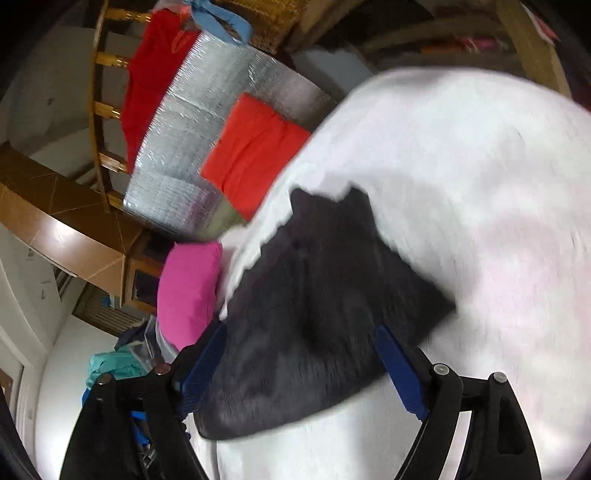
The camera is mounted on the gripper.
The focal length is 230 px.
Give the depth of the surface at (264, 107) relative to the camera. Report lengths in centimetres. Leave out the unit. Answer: 65.2
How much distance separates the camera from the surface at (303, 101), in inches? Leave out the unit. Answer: 28.1
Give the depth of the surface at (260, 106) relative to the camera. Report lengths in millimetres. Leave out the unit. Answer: 651
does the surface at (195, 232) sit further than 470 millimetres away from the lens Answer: Yes
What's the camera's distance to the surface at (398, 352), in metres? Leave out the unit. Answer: 0.088
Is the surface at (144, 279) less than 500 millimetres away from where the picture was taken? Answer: No
